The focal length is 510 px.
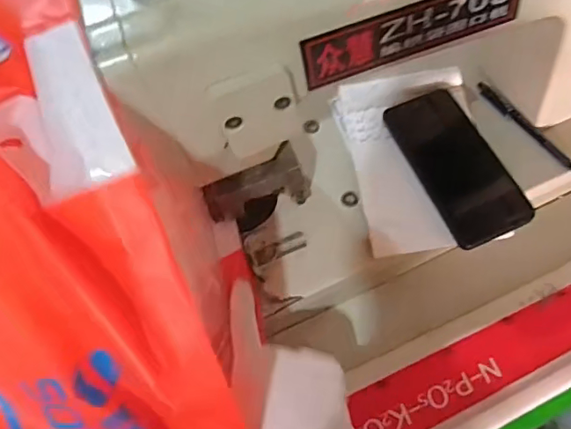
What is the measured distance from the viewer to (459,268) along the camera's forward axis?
485 mm

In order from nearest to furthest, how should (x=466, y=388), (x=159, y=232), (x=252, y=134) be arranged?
(x=159, y=232) → (x=252, y=134) → (x=466, y=388)

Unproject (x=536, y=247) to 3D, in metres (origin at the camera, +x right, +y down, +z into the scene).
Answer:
(0.245, 0.032, 0.478)

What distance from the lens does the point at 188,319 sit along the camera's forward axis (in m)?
0.30

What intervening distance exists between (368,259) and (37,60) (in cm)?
28.8

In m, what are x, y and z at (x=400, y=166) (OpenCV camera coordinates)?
(0.113, -0.046, 0.485)

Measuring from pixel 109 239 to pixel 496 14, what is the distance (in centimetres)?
28.8

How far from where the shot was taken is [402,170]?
0.48m

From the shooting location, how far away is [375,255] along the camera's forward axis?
0.45 meters

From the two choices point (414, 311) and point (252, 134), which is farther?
point (414, 311)

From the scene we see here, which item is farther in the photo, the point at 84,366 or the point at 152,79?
the point at 84,366

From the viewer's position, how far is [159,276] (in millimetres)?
291

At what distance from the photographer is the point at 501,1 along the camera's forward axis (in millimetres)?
327

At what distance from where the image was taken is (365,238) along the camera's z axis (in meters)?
0.46

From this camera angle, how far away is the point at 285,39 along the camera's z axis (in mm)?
301

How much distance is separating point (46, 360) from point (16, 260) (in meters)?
0.07

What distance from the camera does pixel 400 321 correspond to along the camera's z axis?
476 mm

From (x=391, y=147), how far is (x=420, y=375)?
210 mm

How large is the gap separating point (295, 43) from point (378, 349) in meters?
0.29

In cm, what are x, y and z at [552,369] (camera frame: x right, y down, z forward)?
(23.1, 13.3, 43.1)

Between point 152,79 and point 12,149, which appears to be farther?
point 12,149

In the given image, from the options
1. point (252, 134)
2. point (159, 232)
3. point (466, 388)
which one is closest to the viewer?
point (159, 232)

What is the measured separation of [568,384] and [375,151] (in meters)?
0.26
